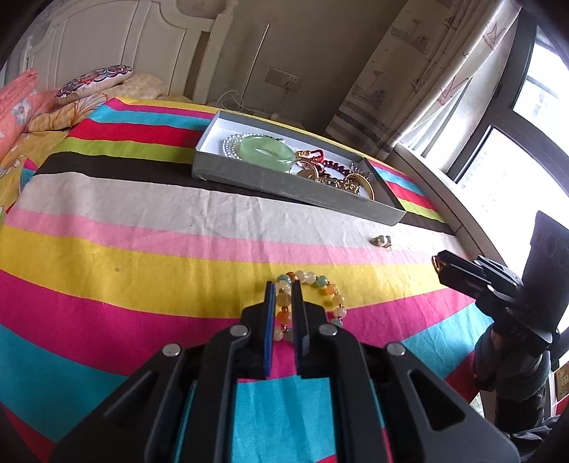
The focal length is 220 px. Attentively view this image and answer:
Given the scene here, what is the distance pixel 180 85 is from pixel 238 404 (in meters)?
1.178

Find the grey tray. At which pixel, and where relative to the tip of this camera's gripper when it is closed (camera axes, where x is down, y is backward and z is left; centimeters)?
(299, 185), offset (-8.7, -10.2, -1.7)

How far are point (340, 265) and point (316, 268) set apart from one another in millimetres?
29

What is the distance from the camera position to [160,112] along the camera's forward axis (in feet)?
1.010

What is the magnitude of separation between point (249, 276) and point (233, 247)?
0.029 m

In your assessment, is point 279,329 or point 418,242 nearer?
point 279,329

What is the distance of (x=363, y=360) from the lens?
0.203 feet

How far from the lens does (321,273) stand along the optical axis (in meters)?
0.188

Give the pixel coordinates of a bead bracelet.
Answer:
(320, 285)

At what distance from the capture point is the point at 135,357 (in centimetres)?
8.9

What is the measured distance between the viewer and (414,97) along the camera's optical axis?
21.06 inches

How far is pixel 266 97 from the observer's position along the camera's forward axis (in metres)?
0.962

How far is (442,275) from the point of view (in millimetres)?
138

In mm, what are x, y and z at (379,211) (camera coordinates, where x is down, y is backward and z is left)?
(-31, -275, -129)

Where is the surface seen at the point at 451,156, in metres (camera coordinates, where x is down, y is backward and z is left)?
(-0.365, -0.756, -0.789)

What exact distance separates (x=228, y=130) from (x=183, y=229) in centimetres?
22.7

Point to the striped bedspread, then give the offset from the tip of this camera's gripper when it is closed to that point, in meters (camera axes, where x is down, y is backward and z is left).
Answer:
[142,256], offset (-0.019, -0.003, 0.101)

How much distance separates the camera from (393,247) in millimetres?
263

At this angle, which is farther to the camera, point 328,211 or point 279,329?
point 328,211

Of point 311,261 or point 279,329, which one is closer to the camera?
point 279,329
